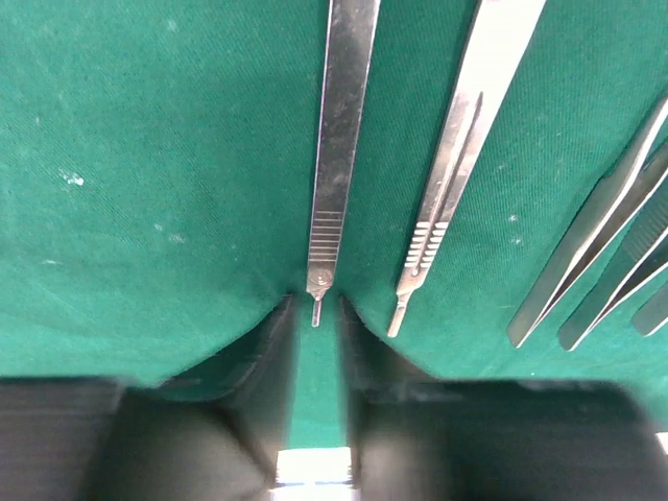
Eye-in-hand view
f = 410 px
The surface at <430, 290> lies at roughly 0.147m from the camera.
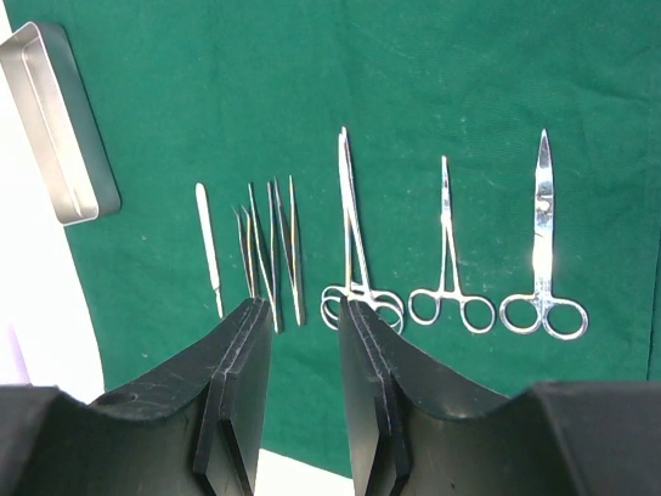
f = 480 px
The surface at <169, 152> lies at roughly 0.444m from the camera.
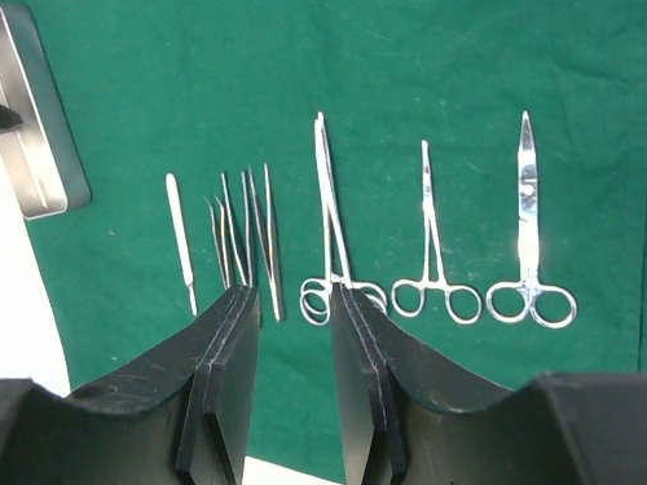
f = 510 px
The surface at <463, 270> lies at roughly 0.347m from the camera.
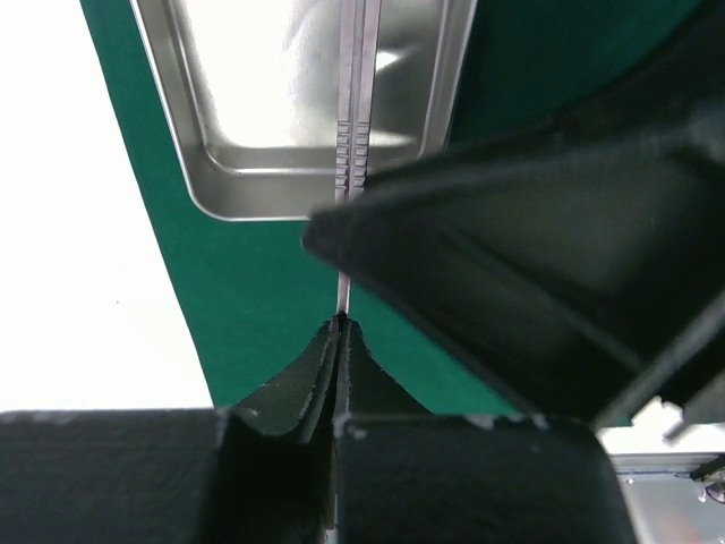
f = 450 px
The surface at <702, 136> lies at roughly 0.074m from the camera.
